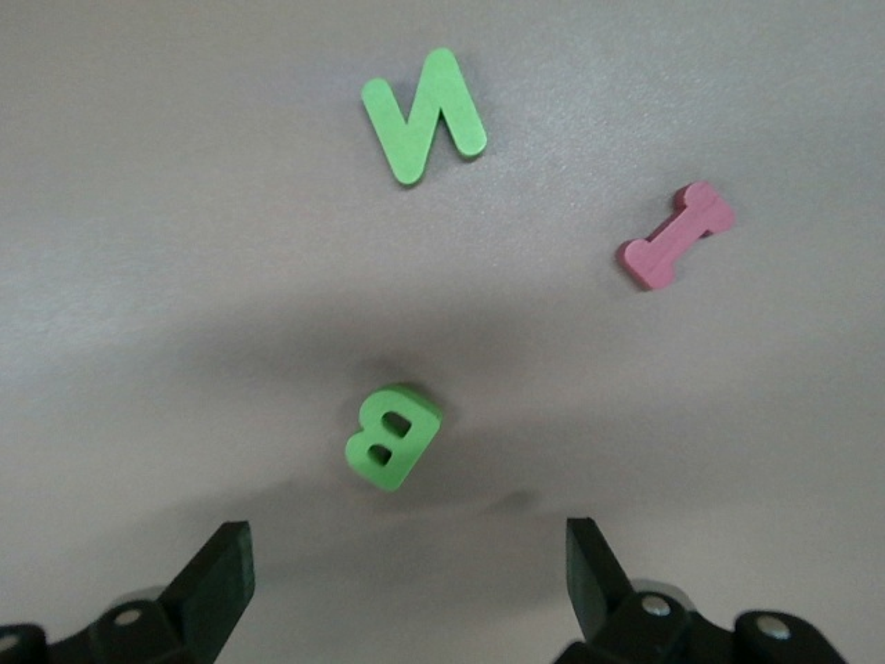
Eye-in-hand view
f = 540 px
Prompt: Should the hand be moved left or right to match up with the red letter at (675, 234)?
[1] right
[2] left
Response: 1

Prompt: Camera frame question: should the TCP go up or down to point at the red letter at (675, 234)?
[1] down
[2] up
Response: 2

